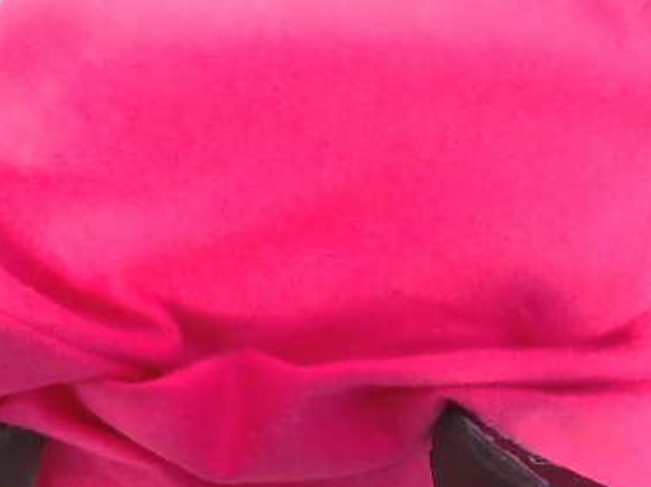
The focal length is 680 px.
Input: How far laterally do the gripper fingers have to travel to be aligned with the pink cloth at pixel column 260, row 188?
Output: Measured left/right from the fingertips, the pink cloth at pixel column 260, row 188 sits 0.6cm to the right.
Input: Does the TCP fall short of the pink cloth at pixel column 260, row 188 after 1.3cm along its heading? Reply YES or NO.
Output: YES
